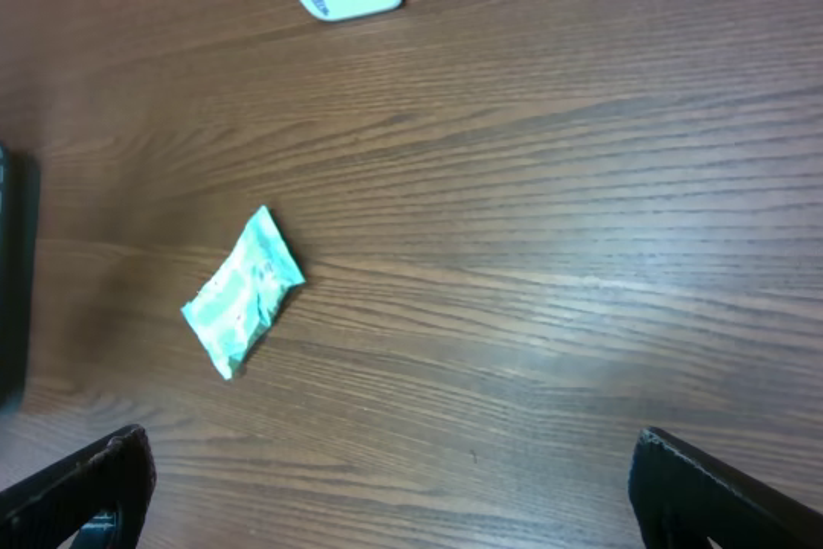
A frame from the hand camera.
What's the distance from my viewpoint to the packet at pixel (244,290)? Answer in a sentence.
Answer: It's about 16.6 in away.
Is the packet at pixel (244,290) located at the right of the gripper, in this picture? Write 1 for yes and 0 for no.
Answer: 0
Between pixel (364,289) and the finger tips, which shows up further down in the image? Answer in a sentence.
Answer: In the image, the finger tips appear further down.
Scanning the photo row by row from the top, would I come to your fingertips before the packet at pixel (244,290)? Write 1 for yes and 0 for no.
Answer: 0.
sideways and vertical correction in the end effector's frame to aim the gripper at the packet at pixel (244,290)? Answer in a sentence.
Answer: Move 4.9 in left and 4.7 in down.
